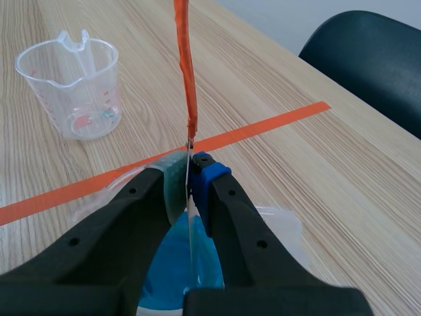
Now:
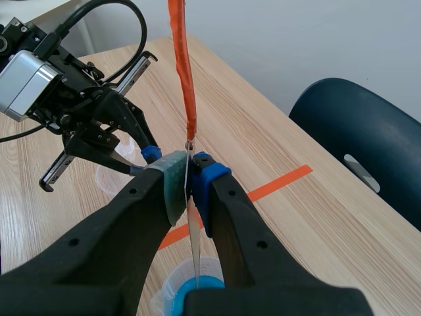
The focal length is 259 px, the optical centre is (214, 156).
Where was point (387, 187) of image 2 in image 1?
out of view
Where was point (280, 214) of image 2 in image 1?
[292, 152]
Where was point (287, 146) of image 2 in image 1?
[297, 82]
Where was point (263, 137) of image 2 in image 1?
[266, 71]
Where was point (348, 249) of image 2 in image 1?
[390, 198]
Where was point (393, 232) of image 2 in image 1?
out of view
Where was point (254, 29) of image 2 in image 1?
out of view
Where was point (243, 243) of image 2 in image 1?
on the gripper
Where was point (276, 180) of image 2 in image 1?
[285, 114]
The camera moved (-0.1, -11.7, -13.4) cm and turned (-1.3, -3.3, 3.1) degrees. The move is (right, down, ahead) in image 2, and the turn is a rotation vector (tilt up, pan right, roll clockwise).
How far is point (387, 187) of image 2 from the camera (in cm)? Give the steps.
In image 1: out of view, so can't triangulate
Depth by eye ≈ 51.0 cm
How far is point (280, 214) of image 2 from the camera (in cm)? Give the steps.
In image 1: (292, 152)
Lens distortion: small
With the camera's turn undone = (292, 152) rotated by (1.3, 3.3, -3.1) degrees = (308, 141)
Parallax in y = 141 - 214 = -73 px
Pixels from centre = 141 - 156 = -15 px
Depth = (focal length · move down - pixels from centre · move ahead) / parallax = (259 · (-11.7) - (-15) · (-13.4)) / (-73) = (-3030.3 - 201) / (-73) = -3231.3 / (-73) = 44.3 cm
